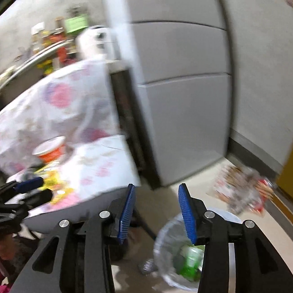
<question>What's the depth to pixel [151, 97]? No need to be exact. Say it as you would aloud.</question>
<answer>Five hundred thirty-seven millimetres.</answer>
<question>What's the depth to the grey fridge @ [183, 90]? No need to be exact. Say it as you would aloud.</question>
<answer>Five hundred sixty-one millimetres.</answer>
<question>What's the depth to pixel [90, 88]? No need to be exact. Say it as you would aloud.</question>
<answer>Four hundred eighty-three millimetres.</answer>
<question>What's the depth to pixel [72, 249]? No need to be exact. Say it as you would aloud.</question>
<answer>Fifty millimetres.</answer>
